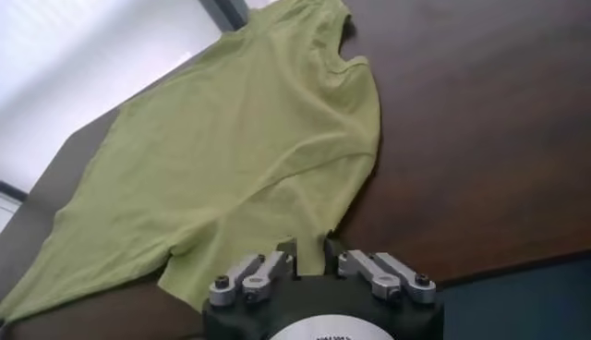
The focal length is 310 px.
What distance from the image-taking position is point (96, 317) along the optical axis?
0.32 meters

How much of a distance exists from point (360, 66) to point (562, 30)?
164mm

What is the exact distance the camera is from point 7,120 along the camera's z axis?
0.96 meters

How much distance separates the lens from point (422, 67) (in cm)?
28.2

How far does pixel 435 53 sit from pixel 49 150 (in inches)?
49.91

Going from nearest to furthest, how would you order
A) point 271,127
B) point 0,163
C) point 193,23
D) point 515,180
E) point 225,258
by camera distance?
point 515,180, point 225,258, point 271,127, point 193,23, point 0,163

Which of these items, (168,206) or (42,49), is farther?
(42,49)

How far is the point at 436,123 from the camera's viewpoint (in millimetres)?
238

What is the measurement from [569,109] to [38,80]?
1.19m

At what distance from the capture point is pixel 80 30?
801mm

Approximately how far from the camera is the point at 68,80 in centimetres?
89.2

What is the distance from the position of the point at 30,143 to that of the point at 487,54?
4.370 ft

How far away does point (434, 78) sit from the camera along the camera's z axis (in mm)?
266

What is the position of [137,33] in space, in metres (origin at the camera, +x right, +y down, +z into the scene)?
(-0.437, -0.384, 0.819)

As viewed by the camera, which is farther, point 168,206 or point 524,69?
point 168,206

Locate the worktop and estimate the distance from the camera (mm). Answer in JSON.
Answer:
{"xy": [480, 139], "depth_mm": 211}

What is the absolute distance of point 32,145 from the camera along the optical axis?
3.409 ft

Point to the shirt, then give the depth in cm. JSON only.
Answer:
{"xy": [230, 157], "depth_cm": 35.7}

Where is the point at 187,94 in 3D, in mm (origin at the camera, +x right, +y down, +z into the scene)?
(-197, -144, 543)
